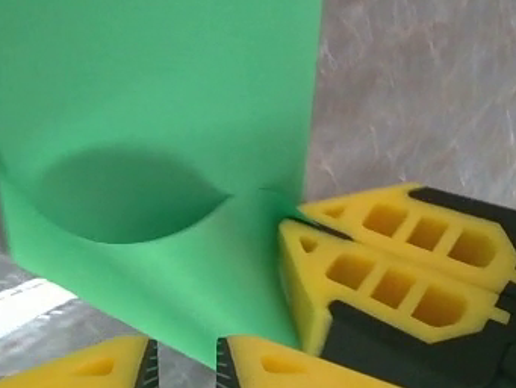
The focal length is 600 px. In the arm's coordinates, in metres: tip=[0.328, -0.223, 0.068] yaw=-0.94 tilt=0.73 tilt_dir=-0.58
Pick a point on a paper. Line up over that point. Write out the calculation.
Paper: at (142, 49)
Going straight down, the gripper lands at: (34, 258)
Gap right in the picture ≈ 0.032 m
Gap up in the picture ≈ 0.045 m
Picture right, in the arm's axes = (cos(yaw), sin(yaw)) = (cos(-0.94), sin(-0.94)) = (0.590, -0.808)
Picture up, in the arm's axes = (-sin(yaw), cos(yaw)) = (0.808, 0.590)
Move = gap right × picture right + gap up × picture up = 0.032 × (0.590, -0.808) + 0.045 × (0.808, 0.590) = (0.055, 0.001) m
New position = tip + move = (0.328, -0.223) + (0.055, 0.001) = (0.383, -0.222) m
Distance to move = √(0.055² + 0.001²) = 0.055 m
Lined up before moving (within 0.02 m)? 0.055 ≥ 0.02, so no
